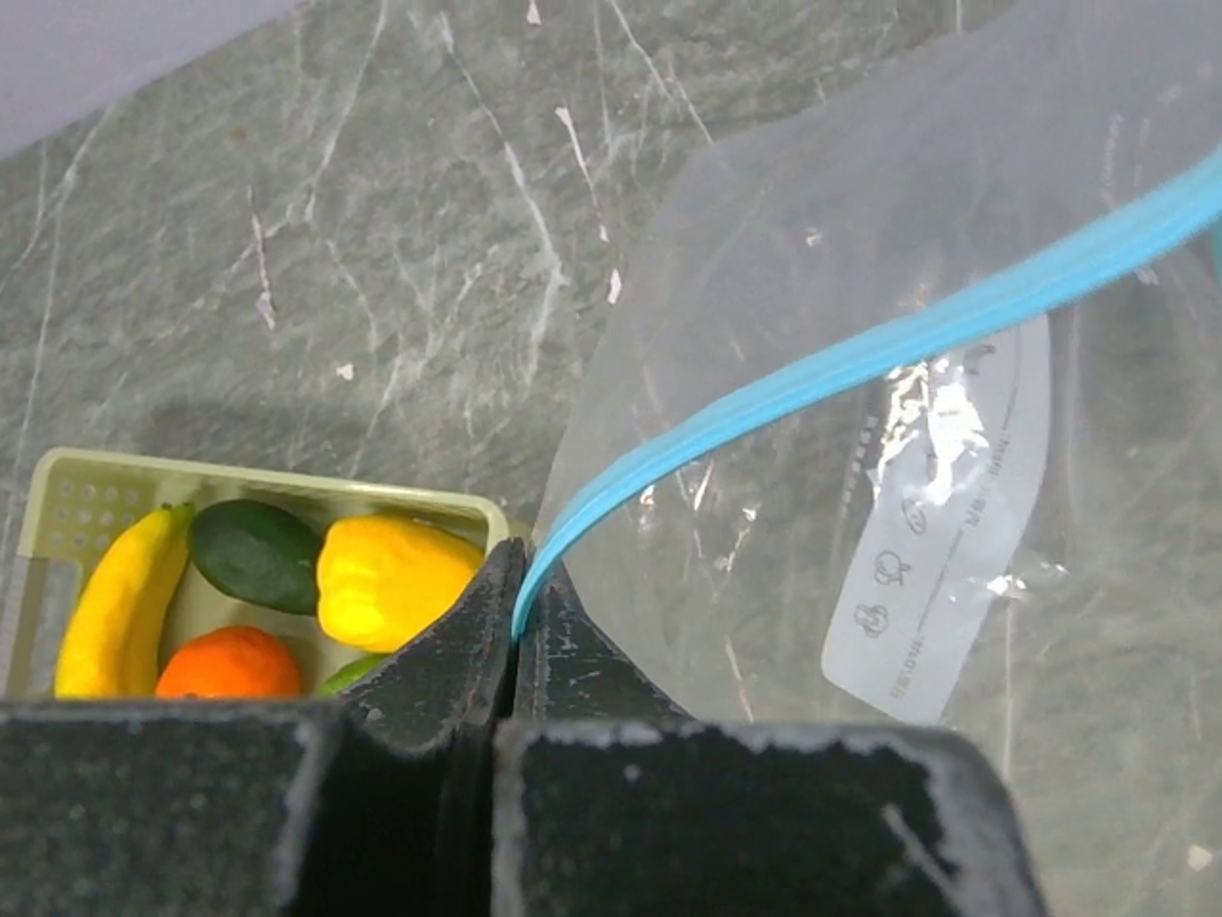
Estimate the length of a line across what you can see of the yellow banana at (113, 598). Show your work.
Real size ≈ 5.0 cm
Edges: (85, 591), (164, 611)
Size in pixels = √((164 − 85)² + (611 − 591)²) = 81 px
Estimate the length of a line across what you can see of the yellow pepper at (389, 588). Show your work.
Real size ≈ 7.1 cm
Edges: (369, 652), (412, 521)
Size in pixels = √((412 − 369)² + (652 − 521)²) = 138 px
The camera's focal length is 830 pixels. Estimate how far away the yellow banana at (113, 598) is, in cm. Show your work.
Distance = focal length × real size ÷ size in pixels = 830 × 5.0 ÷ 81 = 51.2 cm
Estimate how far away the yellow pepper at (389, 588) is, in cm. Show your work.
Distance = focal length × real size ÷ size in pixels = 830 × 7.1 ÷ 138 = 42.7 cm
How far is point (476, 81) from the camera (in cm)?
52.1
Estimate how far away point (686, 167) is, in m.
0.47
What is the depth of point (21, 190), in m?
0.62
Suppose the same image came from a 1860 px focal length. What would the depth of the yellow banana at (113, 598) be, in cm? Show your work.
Distance = focal length × real size ÷ size in pixels = 1860 × 5.0 ÷ 81 = 114.8 cm
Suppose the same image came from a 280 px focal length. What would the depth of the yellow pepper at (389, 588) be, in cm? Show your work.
Distance = focal length × real size ÷ size in pixels = 280 × 7.1 ÷ 138 = 14.4 cm
